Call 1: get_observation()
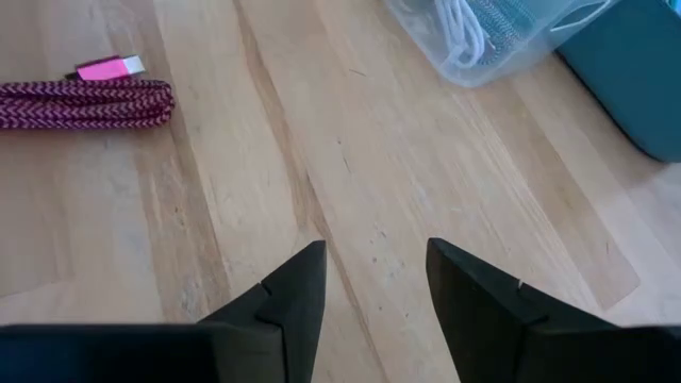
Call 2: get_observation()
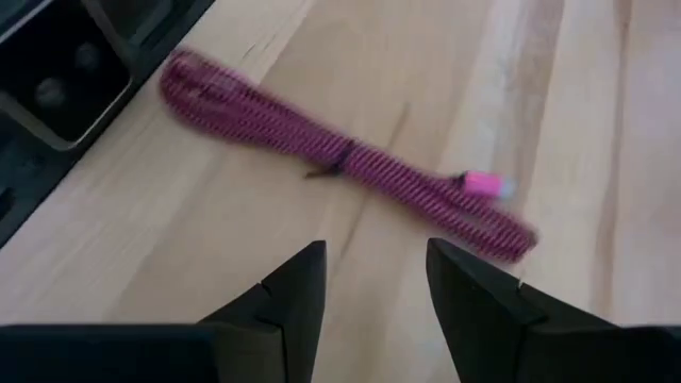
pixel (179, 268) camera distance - 128 millimeters
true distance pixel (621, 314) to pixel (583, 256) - 28 millimeters
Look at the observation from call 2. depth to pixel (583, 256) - 161 millimeters
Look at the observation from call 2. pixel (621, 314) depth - 153 millimeters
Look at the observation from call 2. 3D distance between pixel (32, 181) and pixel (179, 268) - 66 millimeters
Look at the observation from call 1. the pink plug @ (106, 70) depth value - 145 millimeters
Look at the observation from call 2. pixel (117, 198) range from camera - 134 millimeters
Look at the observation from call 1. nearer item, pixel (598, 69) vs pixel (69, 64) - pixel (69, 64)
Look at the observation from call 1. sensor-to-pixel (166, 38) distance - 172 millimeters
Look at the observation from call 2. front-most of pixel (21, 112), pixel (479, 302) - pixel (479, 302)
